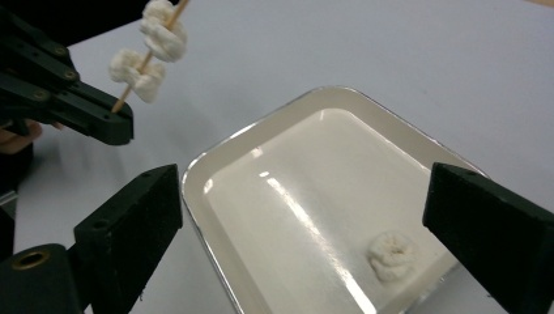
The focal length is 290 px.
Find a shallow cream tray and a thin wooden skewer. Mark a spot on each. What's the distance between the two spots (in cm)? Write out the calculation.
Shallow cream tray: pixel (312, 182), depth: about 19.3 cm
Thin wooden skewer: pixel (170, 22), depth: about 13.6 cm
Gap in the image plane: about 11.2 cm
Depth gap = 19.3 - 13.6 = 5.7 cm
Total distance = sqrt(gap in the image plane^2 + depth gap^2) = sqrt(11.2^2 + 5.7^2) = 12.6 cm
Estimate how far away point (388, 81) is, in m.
0.247
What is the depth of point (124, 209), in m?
0.065
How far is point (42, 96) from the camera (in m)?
0.155
